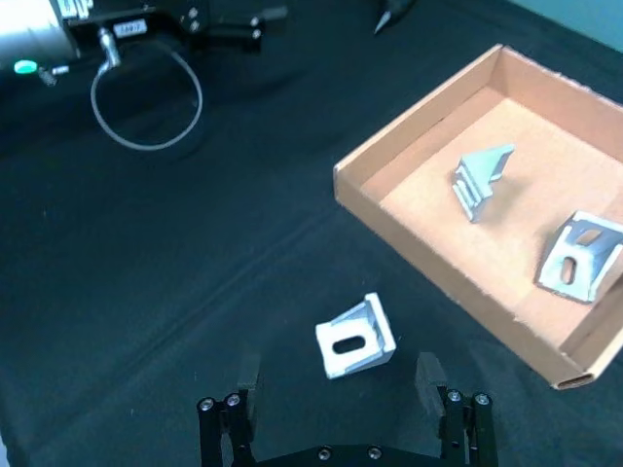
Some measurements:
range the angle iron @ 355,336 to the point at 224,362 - 8.8 centimeters
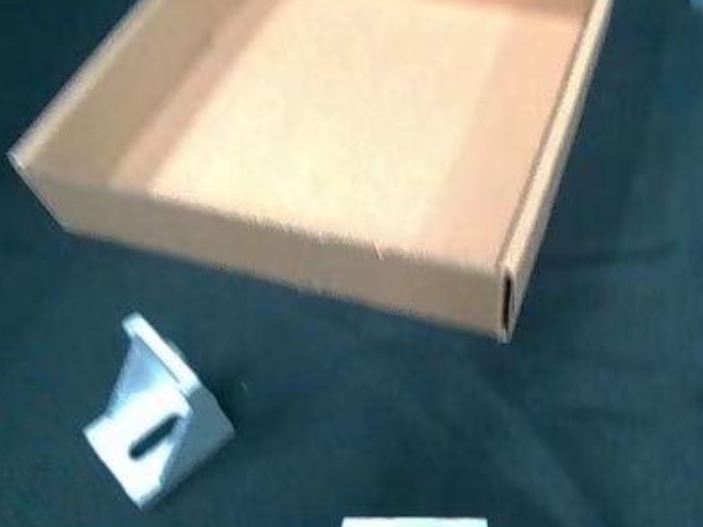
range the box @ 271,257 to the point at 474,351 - 8.5 centimeters
